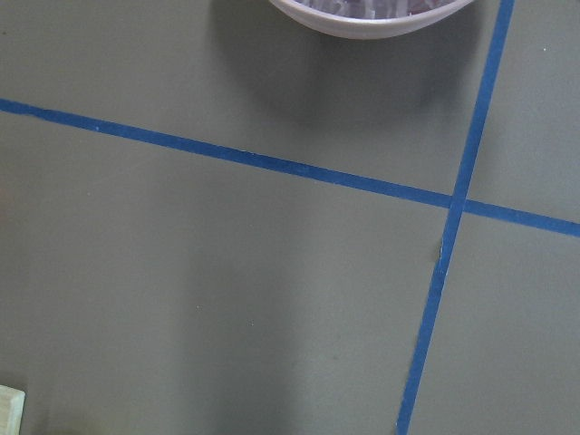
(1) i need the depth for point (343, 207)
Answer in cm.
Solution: 32.3
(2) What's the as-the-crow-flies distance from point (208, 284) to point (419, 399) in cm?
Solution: 18.7
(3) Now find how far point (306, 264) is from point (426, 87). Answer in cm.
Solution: 16.2
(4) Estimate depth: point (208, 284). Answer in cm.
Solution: 33.5
